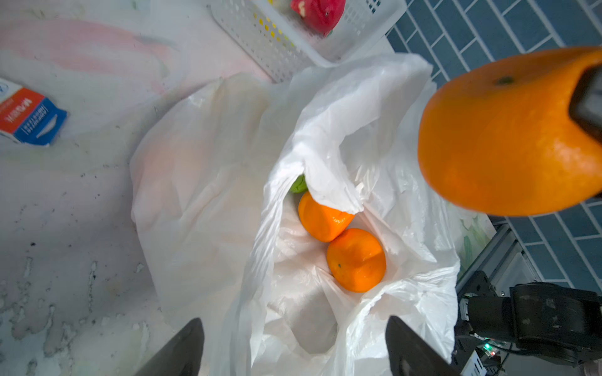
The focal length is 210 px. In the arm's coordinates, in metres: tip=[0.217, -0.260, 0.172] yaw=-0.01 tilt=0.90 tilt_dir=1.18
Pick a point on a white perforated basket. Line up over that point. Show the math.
White perforated basket: at (266, 28)
Spot straight below the gripper: (230, 298)
Offset right in the picture ≈ 0.003 m
Offset up in the picture ≈ 0.316 m
Picture right, in the arm's axes = (cos(yaw), sin(yaw)) = (cos(-0.01), sin(-0.01)) = (1.000, -0.010)
Picture up, in the arm's axes = (-sin(yaw), cos(yaw)) = (0.010, 1.000)
Move = offset right × picture right + offset up × picture up = 0.003 × (1.000, -0.010) + 0.316 × (0.010, 1.000) = (0.006, 0.316) m
New position = tip + move = (0.217, -0.260) + (0.006, 0.316) = (0.223, 0.056) m
Length of the move = √(0.006² + 0.316²) = 0.316 m
Lined up before moving (within 0.02 m)? 0.316 ≥ 0.02, so no
